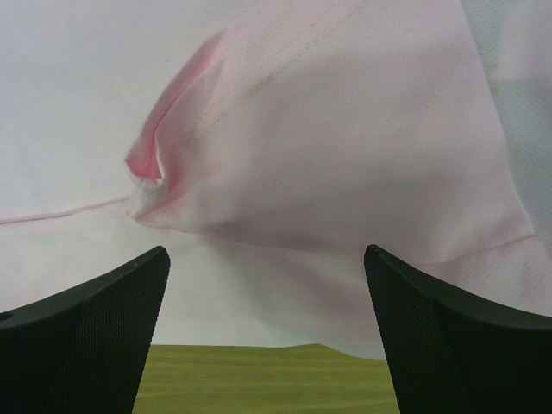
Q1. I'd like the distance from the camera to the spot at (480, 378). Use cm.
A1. Approximately 6.4 cm.

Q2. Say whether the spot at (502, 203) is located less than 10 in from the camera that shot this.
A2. Yes.

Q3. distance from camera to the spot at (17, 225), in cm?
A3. I'd say 21.4 cm.

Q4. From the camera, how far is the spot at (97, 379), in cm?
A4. It's 9.0 cm away.

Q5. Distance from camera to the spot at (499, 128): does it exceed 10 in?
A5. No.

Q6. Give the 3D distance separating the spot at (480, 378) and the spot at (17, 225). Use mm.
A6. Roughly 255 mm.

